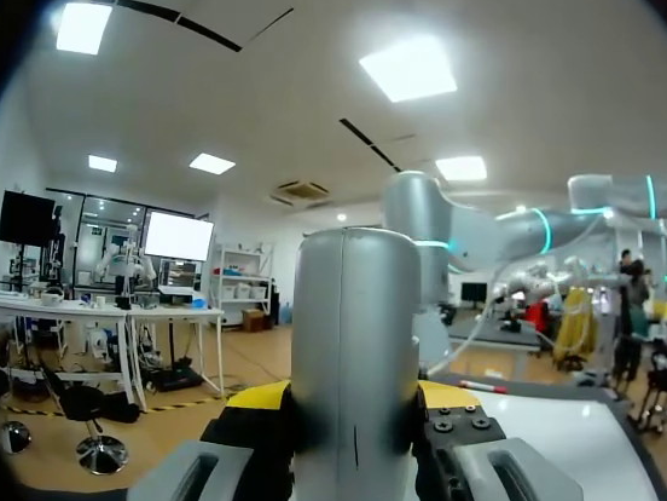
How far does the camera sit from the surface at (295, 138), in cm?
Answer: 279.2 cm.
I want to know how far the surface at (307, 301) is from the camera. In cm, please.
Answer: 8.2 cm.
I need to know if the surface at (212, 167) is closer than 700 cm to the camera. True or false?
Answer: True.
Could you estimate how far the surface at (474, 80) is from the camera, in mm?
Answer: 1494 mm.
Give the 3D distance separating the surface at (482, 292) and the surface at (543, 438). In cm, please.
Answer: 431.8 cm.
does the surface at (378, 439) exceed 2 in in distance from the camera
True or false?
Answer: True.
